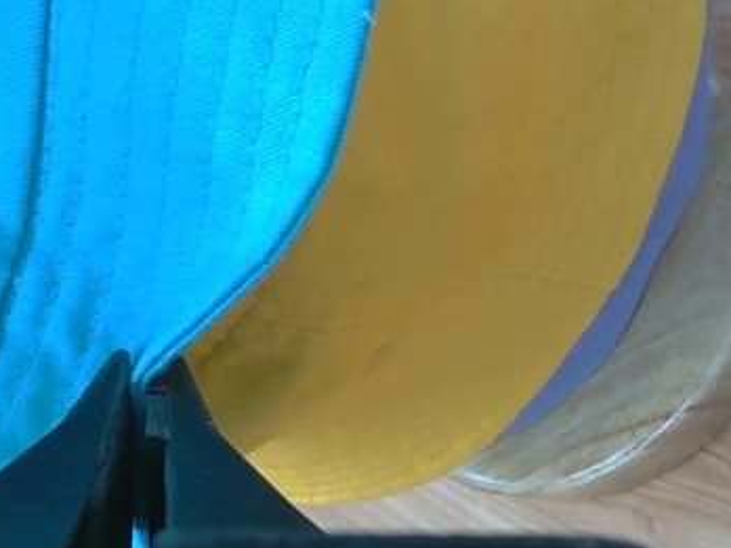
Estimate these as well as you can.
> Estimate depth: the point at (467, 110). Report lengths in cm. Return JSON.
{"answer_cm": 17.1}
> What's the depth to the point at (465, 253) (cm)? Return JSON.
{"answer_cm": 17.7}
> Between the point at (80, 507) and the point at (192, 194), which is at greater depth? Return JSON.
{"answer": "point at (192, 194)"}
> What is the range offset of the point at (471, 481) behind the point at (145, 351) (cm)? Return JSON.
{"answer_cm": 17.7}
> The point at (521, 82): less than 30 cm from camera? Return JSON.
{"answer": true}
